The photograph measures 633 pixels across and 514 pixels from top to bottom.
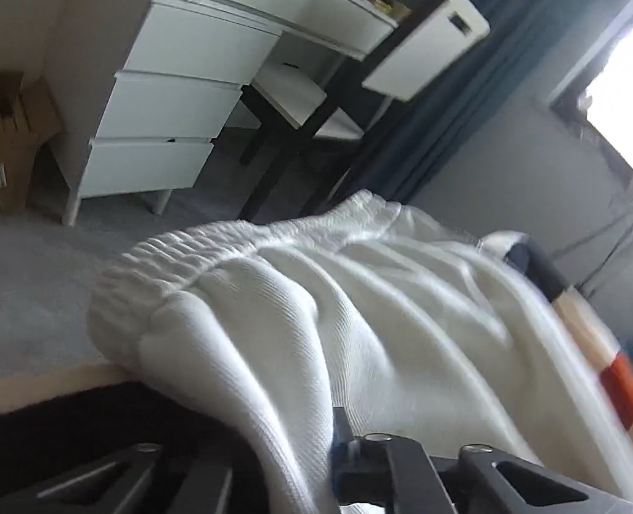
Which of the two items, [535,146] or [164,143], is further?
[535,146]

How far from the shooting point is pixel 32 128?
0.940m

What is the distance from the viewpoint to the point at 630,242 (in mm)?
1381

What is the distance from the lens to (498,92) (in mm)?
1583

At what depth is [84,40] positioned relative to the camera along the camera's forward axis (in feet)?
2.990

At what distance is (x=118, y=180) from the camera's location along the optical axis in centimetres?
108.0

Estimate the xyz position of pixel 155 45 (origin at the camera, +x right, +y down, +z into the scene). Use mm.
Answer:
(-328, -445, 839)

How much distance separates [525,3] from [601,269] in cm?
104.1

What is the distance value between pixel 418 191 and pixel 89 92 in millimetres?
1373

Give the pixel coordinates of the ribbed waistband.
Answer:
(185, 253)

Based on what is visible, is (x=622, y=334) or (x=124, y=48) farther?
(x=622, y=334)

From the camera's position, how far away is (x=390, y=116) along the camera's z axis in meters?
1.437

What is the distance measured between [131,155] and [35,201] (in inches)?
12.76

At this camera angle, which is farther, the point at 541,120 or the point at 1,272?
the point at 541,120

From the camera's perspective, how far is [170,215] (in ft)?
4.441

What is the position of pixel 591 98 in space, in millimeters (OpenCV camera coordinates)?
(1102, -671, 1541)

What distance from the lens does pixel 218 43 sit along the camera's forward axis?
3.079ft

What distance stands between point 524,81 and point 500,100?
128mm

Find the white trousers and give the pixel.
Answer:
[369,310]
